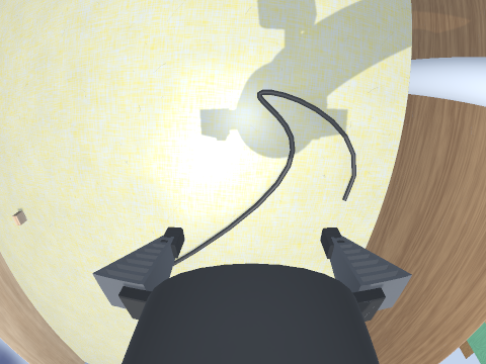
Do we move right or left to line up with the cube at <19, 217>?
Left for the cube at <19, 217>.

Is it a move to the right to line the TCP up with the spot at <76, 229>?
Nope.

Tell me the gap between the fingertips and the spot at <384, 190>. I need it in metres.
It measures 0.200 metres.

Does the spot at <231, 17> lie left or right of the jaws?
My answer: left.

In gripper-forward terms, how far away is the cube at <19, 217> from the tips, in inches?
It's 3.2 inches.

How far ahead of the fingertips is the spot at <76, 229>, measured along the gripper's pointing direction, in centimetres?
I'd say 9.9 centimetres.

